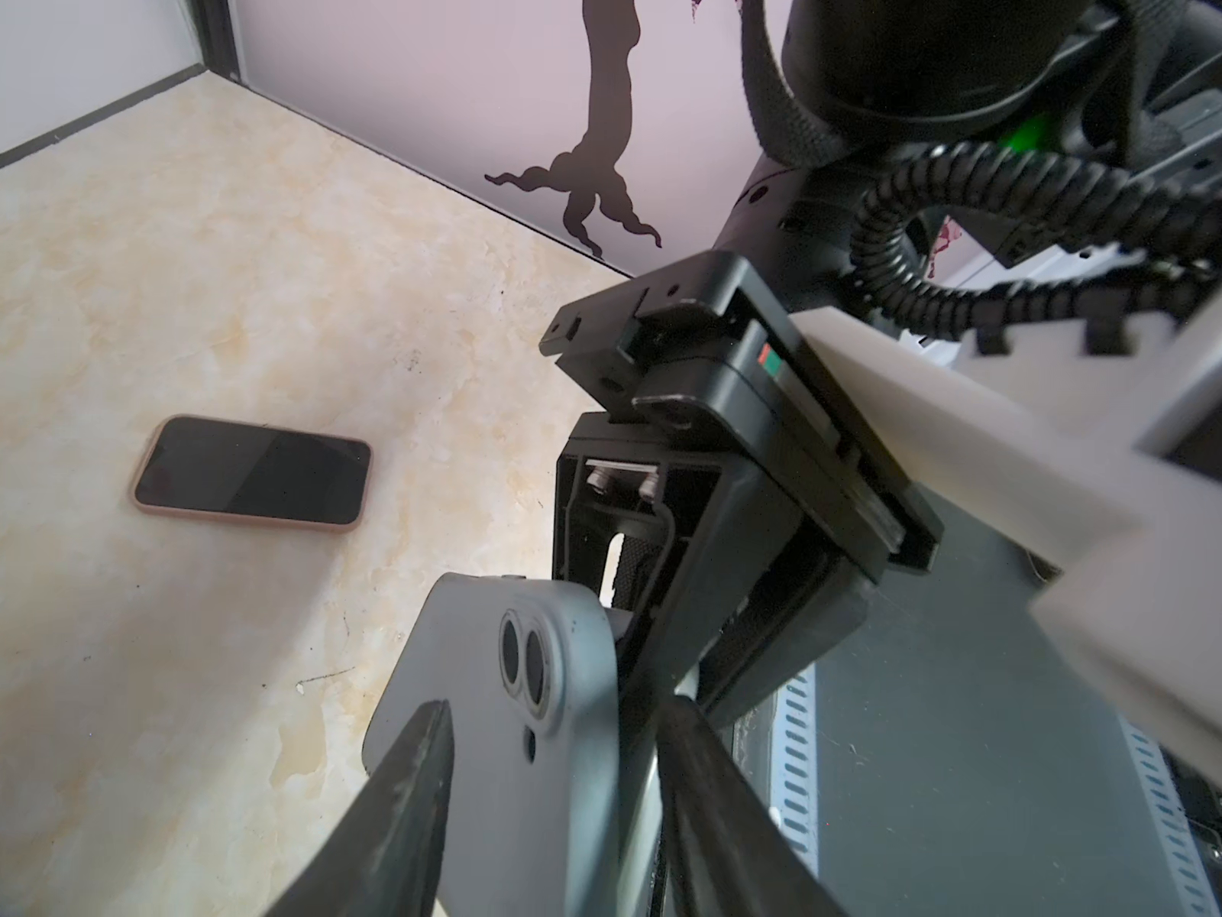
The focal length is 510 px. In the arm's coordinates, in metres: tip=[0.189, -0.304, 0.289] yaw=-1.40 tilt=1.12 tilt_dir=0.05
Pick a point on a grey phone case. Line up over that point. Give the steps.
Grey phone case: at (548, 801)
Where the gripper would land: (547, 732)
Offset right in the image: about 0.002 m
Offset up in the image: about -0.008 m
Image right, in the arm's axes = (cos(yaw), sin(yaw)) = (cos(-1.40), sin(-1.40)) = (0.170, -0.985)
Image up, in the arm's axes = (-sin(yaw), cos(yaw)) = (0.985, 0.170)
Move = offset right * image right + offset up * image up = 0.002 * (0.170, -0.985) + (-0.008) * (0.985, 0.170) = (-0.008, -0.003) m
Goal = tip + move = (0.189, -0.304) + (-0.008, -0.003) = (0.181, -0.307) m
Distance to move = sqrt((-0.008)^2 + (-0.003)^2) = 0.009 m
Already lined up (within 0.02 m)? 0.009 < 0.02, so yes
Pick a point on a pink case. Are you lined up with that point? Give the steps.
Pink case: at (250, 472)
Where the gripper would land: (547, 732)
Offset right in the image: about -0.161 m
Offset up in the image: about 0.194 m
Image right, in the arm's axes = (cos(yaw), sin(yaw)) = (cos(-1.40), sin(-1.40)) = (0.170, -0.985)
Image up, in the arm's axes = (-sin(yaw), cos(yaw)) = (0.985, 0.170)
Move = offset right * image right + offset up * image up = -0.161 * (0.170, -0.985) + 0.194 * (0.985, 0.170) = (0.164, 0.192) m
Goal = tip + move = (0.189, -0.304) + (0.164, 0.192) = (0.353, -0.112) m
Distance to move = sqrt(0.164^2 + 0.192^2) = 0.253 m
Lined up (within 0.02 m)? 0.253 >= 0.02, so no
